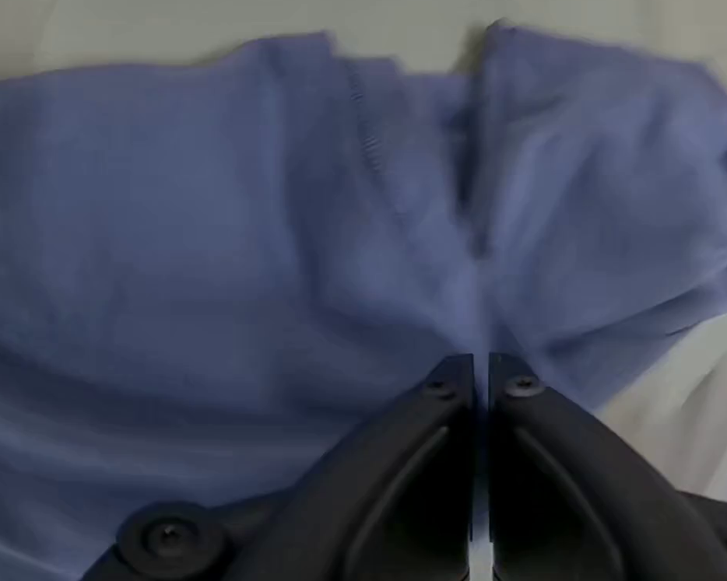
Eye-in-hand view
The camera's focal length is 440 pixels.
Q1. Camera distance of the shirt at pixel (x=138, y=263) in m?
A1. 0.128 m

